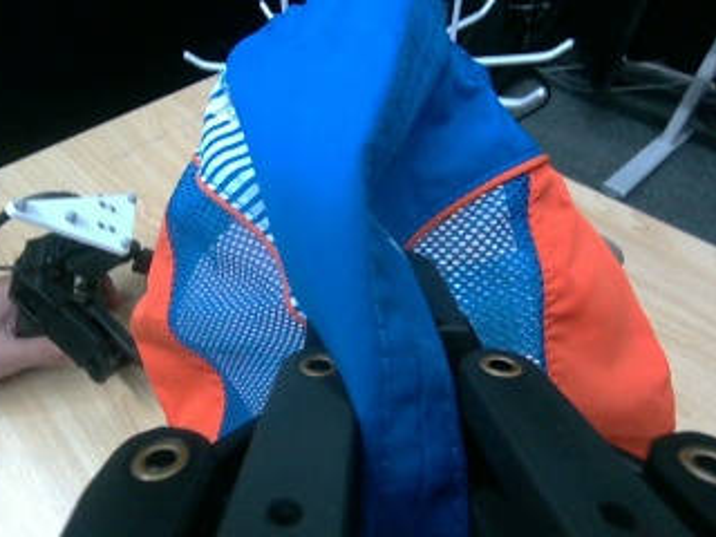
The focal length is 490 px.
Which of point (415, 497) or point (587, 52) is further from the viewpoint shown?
point (587, 52)

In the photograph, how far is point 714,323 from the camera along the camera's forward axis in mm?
414

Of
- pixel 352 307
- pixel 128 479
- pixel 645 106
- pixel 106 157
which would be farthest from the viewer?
pixel 645 106

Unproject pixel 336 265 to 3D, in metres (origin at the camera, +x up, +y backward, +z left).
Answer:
(0.001, -0.077, 0.003)

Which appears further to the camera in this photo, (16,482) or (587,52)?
(587,52)

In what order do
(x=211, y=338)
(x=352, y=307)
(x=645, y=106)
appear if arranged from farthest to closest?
1. (x=645, y=106)
2. (x=211, y=338)
3. (x=352, y=307)

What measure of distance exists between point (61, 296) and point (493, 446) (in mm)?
325

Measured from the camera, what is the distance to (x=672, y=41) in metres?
1.868

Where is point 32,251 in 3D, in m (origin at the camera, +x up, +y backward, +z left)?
(0.011, -0.314, 0.219)

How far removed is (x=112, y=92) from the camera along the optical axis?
1.356 metres

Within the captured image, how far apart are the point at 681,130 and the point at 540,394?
1.839m

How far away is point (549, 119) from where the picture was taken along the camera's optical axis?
1.735 metres

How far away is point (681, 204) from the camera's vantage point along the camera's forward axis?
1418 mm

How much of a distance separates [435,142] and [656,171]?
1.682 m

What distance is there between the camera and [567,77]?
1.917 metres

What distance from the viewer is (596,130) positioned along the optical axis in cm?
168.4

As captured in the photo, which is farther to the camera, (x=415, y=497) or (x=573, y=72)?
(x=573, y=72)

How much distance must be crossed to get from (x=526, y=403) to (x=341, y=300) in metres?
0.030

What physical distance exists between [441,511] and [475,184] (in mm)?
78

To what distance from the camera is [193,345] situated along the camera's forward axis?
5.03 inches

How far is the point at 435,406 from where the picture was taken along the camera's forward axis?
71mm

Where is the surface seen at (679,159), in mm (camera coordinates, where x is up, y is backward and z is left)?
(338, -1558, -997)

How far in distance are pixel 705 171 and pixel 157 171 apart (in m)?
1.626
